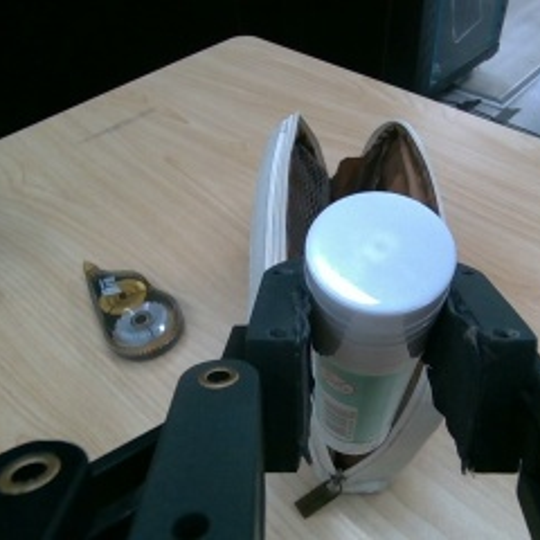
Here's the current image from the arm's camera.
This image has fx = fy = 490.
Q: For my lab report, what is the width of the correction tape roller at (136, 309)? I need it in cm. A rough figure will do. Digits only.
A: 4
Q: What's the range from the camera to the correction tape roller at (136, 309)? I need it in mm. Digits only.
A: 319
